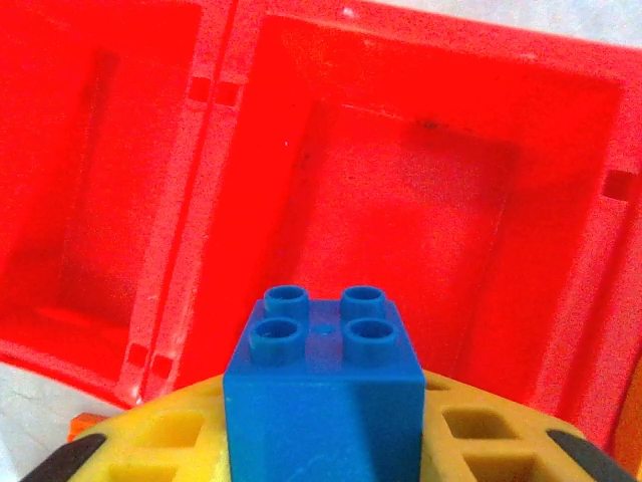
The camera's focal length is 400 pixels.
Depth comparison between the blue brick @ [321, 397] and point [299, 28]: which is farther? point [299, 28]
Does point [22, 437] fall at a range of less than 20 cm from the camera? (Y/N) N
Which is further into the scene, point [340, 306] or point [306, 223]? point [306, 223]
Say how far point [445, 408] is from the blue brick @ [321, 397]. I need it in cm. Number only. 2.6
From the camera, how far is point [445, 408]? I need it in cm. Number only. 6.9
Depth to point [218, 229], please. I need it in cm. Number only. 12.8
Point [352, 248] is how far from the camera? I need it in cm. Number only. 19.2
